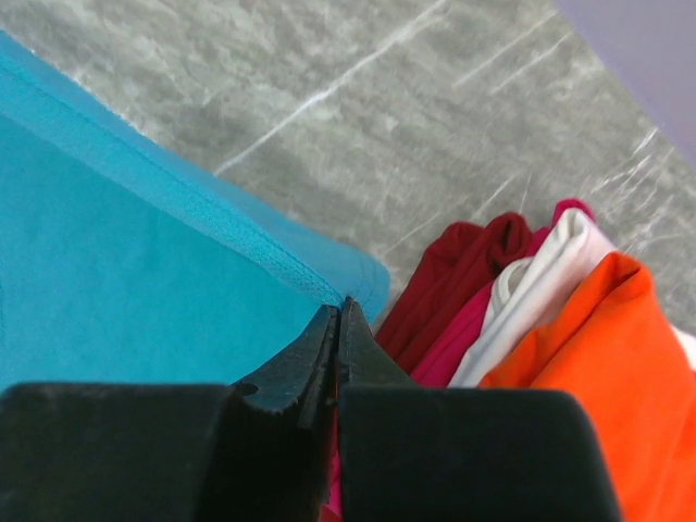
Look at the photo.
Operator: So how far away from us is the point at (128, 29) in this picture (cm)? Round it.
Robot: Its depth is about 20 centimeters.
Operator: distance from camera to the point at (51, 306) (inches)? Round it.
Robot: I'd say 8 inches.
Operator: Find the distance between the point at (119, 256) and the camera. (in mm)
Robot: Maybe 211 millimeters.
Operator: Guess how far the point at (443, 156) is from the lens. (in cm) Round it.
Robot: 26 centimeters from the camera.
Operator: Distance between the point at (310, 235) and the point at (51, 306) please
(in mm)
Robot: About 131 millimeters, straight-line.
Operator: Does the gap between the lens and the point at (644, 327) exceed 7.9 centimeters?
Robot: yes
